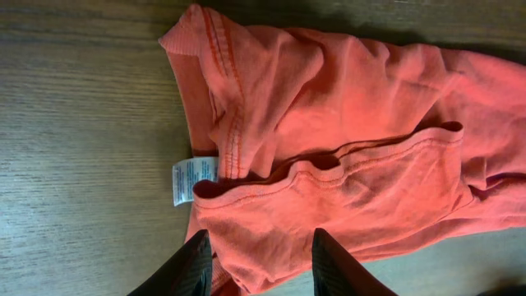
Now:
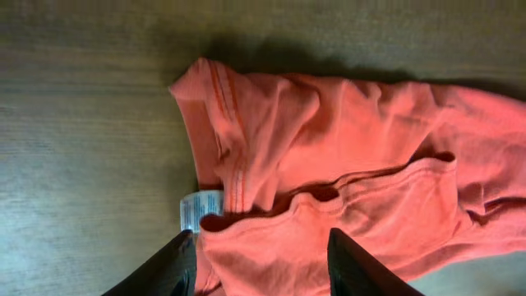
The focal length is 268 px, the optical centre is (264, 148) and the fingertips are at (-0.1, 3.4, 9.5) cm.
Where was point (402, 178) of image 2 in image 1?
[406, 148]
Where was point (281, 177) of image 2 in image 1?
[279, 141]
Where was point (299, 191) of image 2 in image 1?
[298, 158]
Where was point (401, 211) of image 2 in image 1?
[402, 183]
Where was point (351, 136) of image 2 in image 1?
[355, 99]
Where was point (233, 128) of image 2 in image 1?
[228, 84]
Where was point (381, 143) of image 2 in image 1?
[387, 109]
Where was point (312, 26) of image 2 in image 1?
out of view
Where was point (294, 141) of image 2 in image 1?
[295, 101]
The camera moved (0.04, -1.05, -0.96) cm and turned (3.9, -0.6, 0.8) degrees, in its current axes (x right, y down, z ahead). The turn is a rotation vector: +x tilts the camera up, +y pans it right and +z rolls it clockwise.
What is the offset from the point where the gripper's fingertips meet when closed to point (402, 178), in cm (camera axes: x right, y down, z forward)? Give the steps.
In image 1: (406, 148)
Lens distortion: small
With the camera's turn undone = (406, 148) rotated by (-3.9, 0.6, -0.8) degrees = (410, 164)
Shift in y = 164 - 178 = -14 px
Pixels from centre = 164 - 148 = 16 px
Depth = (focal length * move down - pixels from centre * move ahead) / shift = (268 * (-1.05) - 16 * (-0.96)) / (-14) = (-281.4 - (-15.36)) / (-14) = -266.04 / (-14) = 19.0 cm
Right of the camera = (x - centre x) * depth / focal length = (402 - 264) * 19.0 / 268 = 9.8 cm
Down from the camera = (y - centre y) * depth / focal length = (178 - 148) * 19.0 / 268 = 2.1 cm
From the fingertips = (right, down, depth) - fingertips = (9.8, 2.1, 19.0) - (-0.1, 3.4, 9.5) = (9.9, -1.3, 9.5) cm
Between the fingers? no
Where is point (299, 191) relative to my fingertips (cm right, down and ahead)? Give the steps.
In image 1: (298, 158)
Lens distortion: small
With the camera's turn undone = (298, 158) rotated by (-3.9, 0.6, -0.8) degrees = (301, 176)
Shift in y = 176 - 191 = -15 px
Pixels from centre = 176 - 148 = 28 px
Depth = (focal length * move down - pixels from centre * move ahead) / shift = (268 * (-1.05) - 28 * (-0.96)) / (-15) = (-281.4 - (-26.88)) / (-15) = -254.52 / (-15) = 17.0 cm
Right of the camera = (x - centre x) * depth / focal length = (299 - 264) * 17.0 / 268 = 2.2 cm
Down from the camera = (y - centre y) * depth / focal length = (191 - 148) * 17.0 / 268 = 2.7 cm
From the fingertips = (right, down, depth) - fingertips = (2.2, 2.7, 17.0) - (-0.1, 3.4, 9.5) = (2.3, -0.7, 7.5) cm
Between the fingers? no
